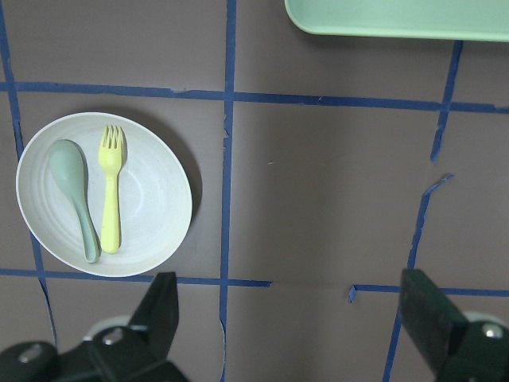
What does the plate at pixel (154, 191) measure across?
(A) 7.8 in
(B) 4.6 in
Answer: (A)
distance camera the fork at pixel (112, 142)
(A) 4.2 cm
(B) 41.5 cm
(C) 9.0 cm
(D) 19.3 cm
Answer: (B)
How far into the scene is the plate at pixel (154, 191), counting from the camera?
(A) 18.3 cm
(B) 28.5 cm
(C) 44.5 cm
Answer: (C)
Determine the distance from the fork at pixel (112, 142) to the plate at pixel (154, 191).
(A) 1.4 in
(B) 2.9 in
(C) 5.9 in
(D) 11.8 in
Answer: (B)
